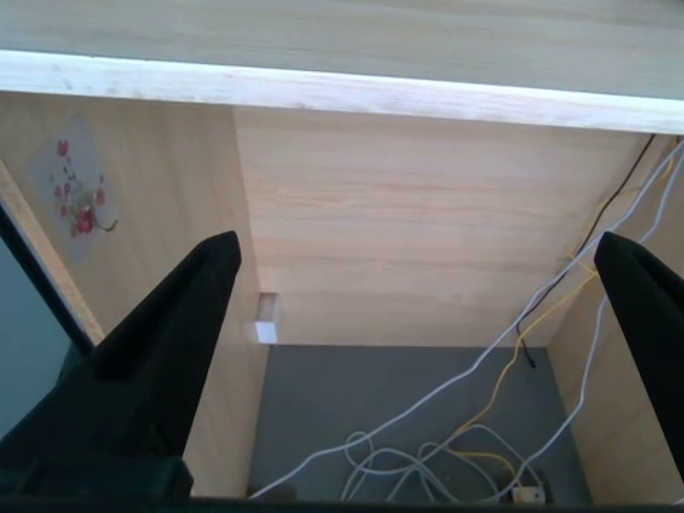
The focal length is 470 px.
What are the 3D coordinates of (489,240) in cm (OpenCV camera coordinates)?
(28.8, -3.0, 91.1)

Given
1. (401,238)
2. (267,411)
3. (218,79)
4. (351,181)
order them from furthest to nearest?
(267,411)
(401,238)
(351,181)
(218,79)

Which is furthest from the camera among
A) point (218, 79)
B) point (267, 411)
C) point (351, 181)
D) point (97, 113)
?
point (267, 411)

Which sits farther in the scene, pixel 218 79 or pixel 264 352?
pixel 264 352

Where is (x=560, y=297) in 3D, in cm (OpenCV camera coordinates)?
(48.4, 9.2, 101.5)

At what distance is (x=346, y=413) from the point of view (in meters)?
1.046

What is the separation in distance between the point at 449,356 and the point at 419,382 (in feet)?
0.331

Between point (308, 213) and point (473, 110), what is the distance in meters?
0.643

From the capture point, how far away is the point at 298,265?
0.958m

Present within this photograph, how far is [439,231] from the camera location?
0.895 meters

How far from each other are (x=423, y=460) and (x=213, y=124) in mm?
782

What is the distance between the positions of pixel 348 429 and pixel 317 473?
0.109 meters

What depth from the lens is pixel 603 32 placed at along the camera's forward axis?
0.845 ft

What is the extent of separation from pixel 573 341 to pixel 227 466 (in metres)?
0.767

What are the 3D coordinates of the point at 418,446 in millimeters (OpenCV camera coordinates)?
(164, 414, 1008)

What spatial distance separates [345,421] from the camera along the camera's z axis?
103.7cm

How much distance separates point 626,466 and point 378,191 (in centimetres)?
69.8

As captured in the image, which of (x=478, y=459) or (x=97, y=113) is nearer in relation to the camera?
(x=97, y=113)

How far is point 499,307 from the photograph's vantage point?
106.0 centimetres

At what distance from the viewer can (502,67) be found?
0.748 feet

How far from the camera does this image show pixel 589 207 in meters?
0.852

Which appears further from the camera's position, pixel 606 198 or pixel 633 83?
pixel 606 198

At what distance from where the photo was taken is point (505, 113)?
229mm
